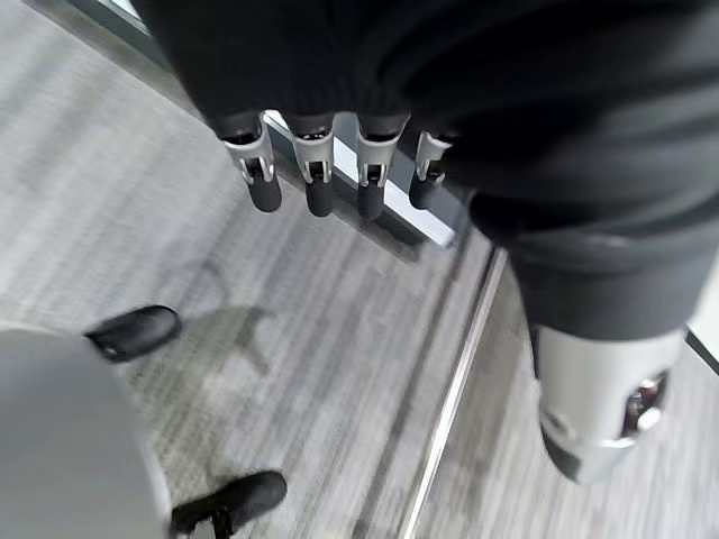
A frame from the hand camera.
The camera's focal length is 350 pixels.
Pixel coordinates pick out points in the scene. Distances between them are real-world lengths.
[INFO] direct distance pixel column 483, row 494–pixel column 14, row 474: 83.1 cm
[INFO] pixel column 348, row 464 camera range: 63.5 cm
[INFO] pixel column 14, row 474 vs pixel column 272, row 216 closest: pixel column 14, row 474
